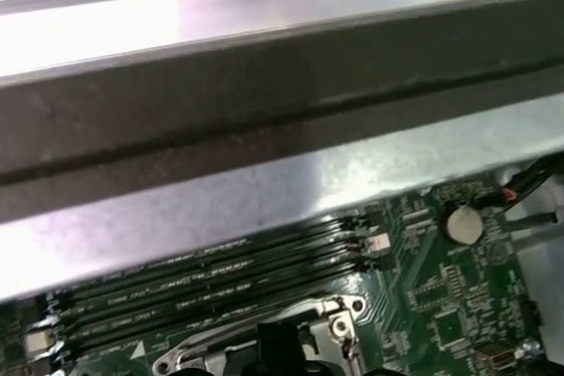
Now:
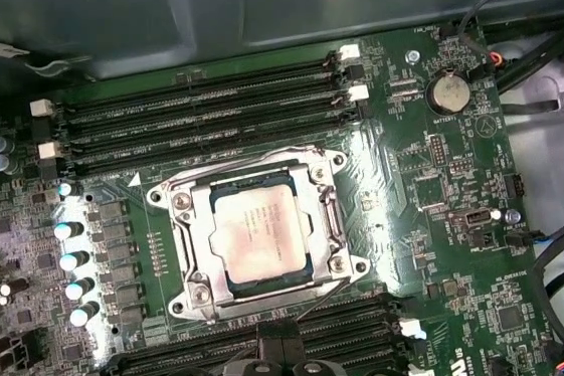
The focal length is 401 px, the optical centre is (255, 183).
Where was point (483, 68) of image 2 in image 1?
[494, 200]
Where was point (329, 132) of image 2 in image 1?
[346, 276]
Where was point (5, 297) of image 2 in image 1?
out of view
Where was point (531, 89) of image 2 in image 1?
[529, 202]
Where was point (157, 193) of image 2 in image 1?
[164, 364]
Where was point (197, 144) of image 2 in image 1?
[207, 303]
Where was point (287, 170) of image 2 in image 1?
[306, 326]
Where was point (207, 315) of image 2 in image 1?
out of view
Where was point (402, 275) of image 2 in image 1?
out of view
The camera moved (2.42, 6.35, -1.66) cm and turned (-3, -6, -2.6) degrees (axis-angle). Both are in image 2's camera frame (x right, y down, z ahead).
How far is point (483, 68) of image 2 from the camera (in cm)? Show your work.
In image 1: (494, 200)
Lens distortion: small
Corrected for the turn = (494, 200) rotated by (3, 6, 2.6) degrees = (554, 192)
Shift in y = 192 − 68 = 124 px
Pixels from centre = 192 − 183 = 9 px
Depth = (focal length × move down − pixels from centre × move ahead) / shift = (401 × 6.35 − 9 × (-1.66)) / 124 = (2546.35 − (-14.94)) / 124 = 2561.29 / 124 = 20.7 cm
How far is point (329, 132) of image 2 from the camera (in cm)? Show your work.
In image 1: (346, 276)
Lens distortion: small
Corrected for the turn = (346, 276) rotated by (3, 6, 2.6) degrees = (386, 262)
Shift in y = 262 − 132 = 130 px
Pixels from centre = 262 − 183 = 79 px
Depth = (focal length × move down − pixels from centre × move ahead) / shift = (401 × 6.35 − 79 × (-1.66)) / 130 = (2546.35 − (-131.14)) / 130 = 2677.49 / 130 = 20.6 cm
